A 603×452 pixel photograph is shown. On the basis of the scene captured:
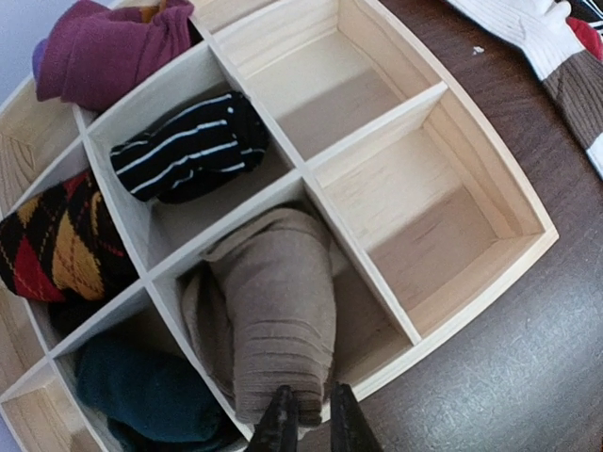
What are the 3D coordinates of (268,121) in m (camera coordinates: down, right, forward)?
(-0.049, -0.018, 0.130)

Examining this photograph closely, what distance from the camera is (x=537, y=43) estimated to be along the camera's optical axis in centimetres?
16.0

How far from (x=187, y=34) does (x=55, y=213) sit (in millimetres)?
120

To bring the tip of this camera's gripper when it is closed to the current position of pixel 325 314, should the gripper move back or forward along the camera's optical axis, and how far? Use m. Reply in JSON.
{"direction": "forward", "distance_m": 0.031}

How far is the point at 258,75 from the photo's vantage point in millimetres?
181

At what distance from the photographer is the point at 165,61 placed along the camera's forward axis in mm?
141

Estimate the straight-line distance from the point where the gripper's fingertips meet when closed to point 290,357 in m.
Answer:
0.02

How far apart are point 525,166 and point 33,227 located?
0.30m

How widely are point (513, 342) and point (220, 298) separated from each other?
174 mm

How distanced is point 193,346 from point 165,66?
0.14 m

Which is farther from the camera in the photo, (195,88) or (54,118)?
(54,118)

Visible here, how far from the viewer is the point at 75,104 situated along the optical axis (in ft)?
0.44

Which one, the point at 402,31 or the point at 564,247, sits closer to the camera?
the point at 402,31

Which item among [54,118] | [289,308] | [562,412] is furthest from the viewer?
[54,118]

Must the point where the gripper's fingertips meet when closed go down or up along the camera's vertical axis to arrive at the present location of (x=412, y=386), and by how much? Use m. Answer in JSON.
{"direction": "down", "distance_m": 0.036}

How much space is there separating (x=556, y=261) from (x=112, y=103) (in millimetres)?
289

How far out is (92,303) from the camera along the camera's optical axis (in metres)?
0.13

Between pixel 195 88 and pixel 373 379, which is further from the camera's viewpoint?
pixel 195 88

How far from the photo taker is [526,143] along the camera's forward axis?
17.4 centimetres

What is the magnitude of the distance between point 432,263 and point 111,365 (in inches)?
7.05

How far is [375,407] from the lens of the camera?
16.3 cm

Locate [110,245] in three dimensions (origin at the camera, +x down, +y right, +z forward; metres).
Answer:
(0.005, -0.092, 0.127)

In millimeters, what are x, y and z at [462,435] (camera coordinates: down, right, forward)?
(128, 96, 158)

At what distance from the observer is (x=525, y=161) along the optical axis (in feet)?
0.57

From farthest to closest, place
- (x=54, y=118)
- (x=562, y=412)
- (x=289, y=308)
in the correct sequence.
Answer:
1. (x=54, y=118)
2. (x=562, y=412)
3. (x=289, y=308)

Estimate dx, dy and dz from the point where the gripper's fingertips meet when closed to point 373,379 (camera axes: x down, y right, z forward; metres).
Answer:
(0.007, 0.025, 0.024)

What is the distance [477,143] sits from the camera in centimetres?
13.7
